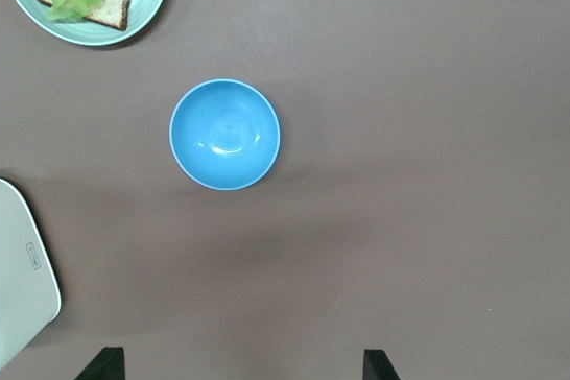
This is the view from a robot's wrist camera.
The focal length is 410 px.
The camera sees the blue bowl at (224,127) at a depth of 524 mm.
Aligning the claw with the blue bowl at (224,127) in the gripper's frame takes 51 mm to the left and 130 mm up.
